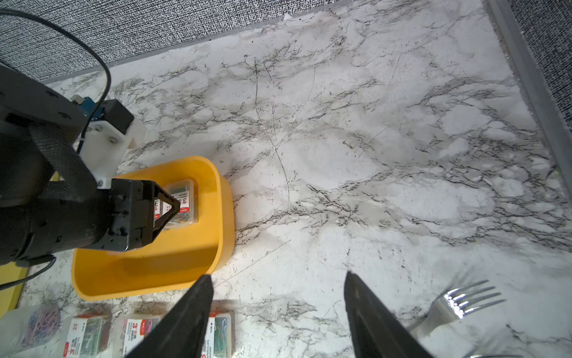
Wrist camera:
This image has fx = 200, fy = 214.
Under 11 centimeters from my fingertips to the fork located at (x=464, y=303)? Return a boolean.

false

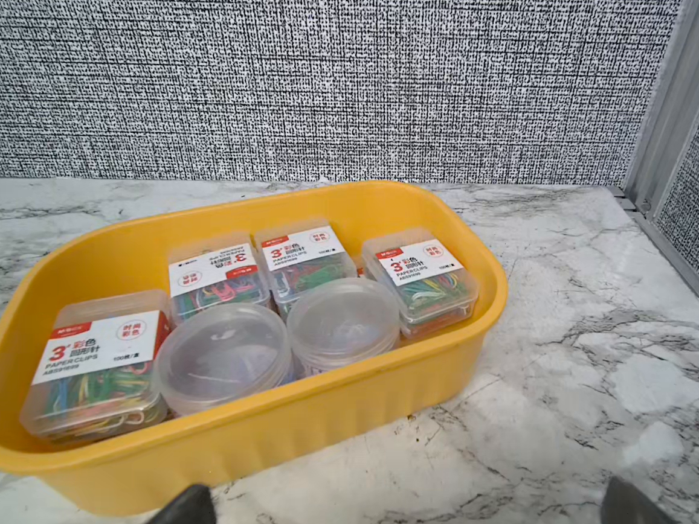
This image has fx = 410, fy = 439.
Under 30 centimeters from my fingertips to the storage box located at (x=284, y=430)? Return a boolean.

true

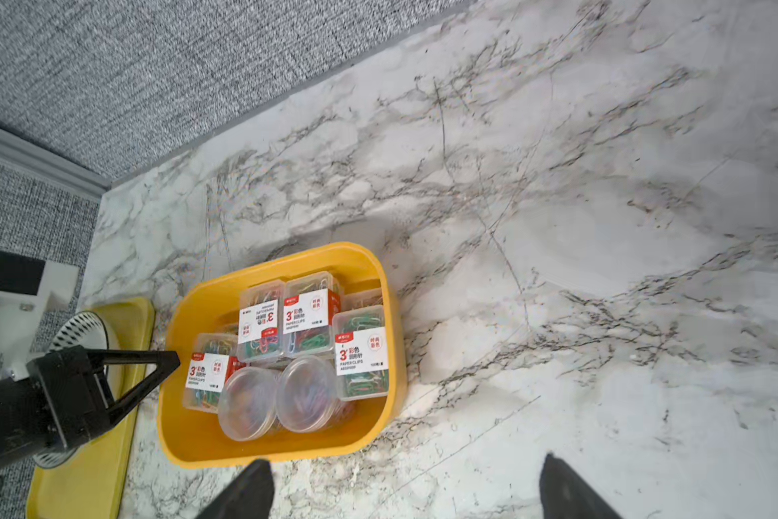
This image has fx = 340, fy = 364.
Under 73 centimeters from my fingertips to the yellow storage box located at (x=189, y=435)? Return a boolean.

true

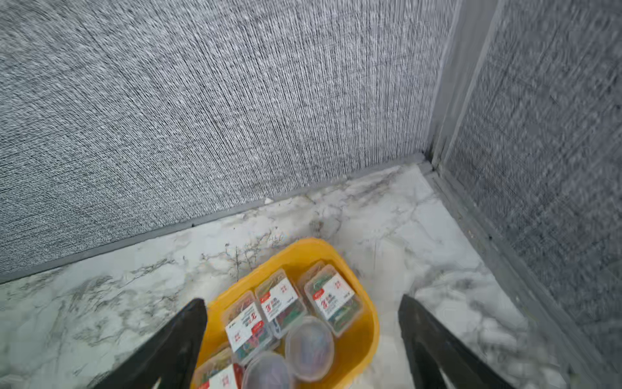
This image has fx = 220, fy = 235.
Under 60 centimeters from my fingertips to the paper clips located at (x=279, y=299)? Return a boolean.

true

